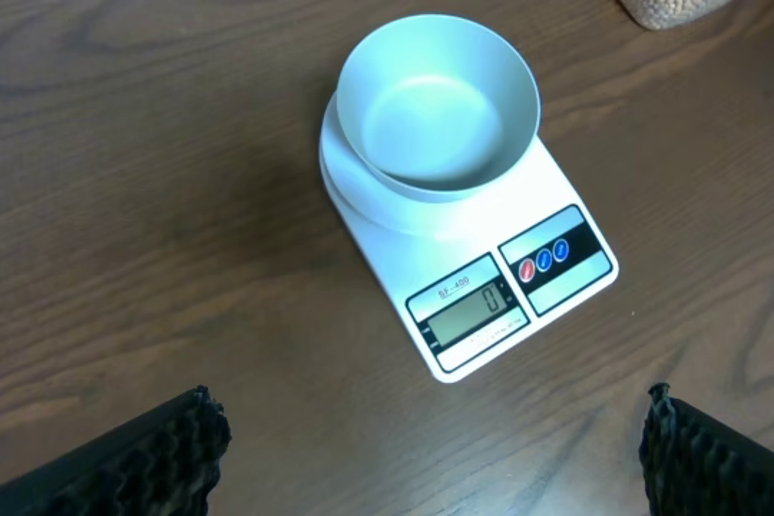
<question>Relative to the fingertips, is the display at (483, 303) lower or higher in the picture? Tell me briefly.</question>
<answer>In the picture, the display at (483, 303) appears higher than the fingertips.</answer>
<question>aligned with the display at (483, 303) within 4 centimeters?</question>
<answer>Nope</answer>
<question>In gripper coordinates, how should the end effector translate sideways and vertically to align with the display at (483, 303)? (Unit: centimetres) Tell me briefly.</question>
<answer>Move 3.0 centimeters right and 9.1 centimeters down.</answer>
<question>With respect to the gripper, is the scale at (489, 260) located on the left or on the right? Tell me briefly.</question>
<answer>My answer: right.</answer>
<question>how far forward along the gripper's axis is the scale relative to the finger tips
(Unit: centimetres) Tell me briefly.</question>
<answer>Looks like 21.2 centimeters.</answer>
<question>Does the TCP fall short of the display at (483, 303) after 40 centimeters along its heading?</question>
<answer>Nope</answer>
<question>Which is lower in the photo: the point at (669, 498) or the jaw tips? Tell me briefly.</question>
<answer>In the photo, the point at (669, 498) appears lower than the jaw tips.</answer>
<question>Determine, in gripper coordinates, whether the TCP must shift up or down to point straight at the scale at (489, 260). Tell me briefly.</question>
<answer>The gripper should go down.</answer>
